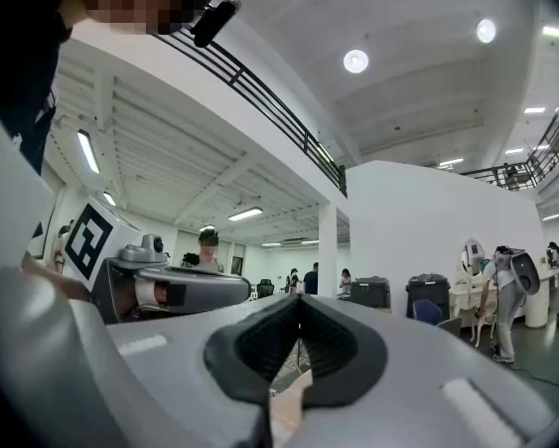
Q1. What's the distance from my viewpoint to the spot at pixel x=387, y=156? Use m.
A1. 5.01

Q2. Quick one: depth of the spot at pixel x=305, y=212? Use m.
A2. 3.36

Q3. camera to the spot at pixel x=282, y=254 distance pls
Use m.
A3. 6.51

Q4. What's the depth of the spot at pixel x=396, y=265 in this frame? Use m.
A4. 2.14

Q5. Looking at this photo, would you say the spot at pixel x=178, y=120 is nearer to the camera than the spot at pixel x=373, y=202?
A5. Yes.

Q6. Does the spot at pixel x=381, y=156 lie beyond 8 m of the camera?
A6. No.

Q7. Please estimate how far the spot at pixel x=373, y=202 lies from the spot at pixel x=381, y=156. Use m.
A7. 4.13

